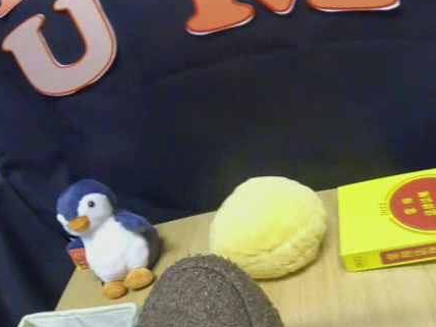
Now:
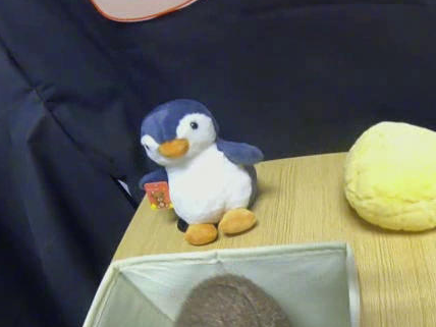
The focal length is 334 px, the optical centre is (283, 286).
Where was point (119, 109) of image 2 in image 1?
[65, 172]
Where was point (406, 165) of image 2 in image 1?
[245, 223]
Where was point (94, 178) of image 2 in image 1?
[48, 238]
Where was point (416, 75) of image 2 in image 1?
[296, 124]
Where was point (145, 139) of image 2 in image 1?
[58, 216]
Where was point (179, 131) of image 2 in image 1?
[80, 210]
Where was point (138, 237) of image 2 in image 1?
[73, 291]
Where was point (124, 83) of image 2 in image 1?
[63, 151]
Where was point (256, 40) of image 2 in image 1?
[155, 110]
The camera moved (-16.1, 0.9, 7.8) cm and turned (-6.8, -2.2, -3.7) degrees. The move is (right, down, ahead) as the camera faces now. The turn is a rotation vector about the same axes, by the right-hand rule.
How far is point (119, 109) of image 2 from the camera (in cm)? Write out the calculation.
Same point in image 1: (65, 172)
Lens distortion: too large to triangulate
Depth ≈ 64.4 cm
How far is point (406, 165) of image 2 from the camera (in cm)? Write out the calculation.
Same point in image 1: (245, 223)
Lens distortion: too large to triangulate
Depth ≈ 32.9 cm
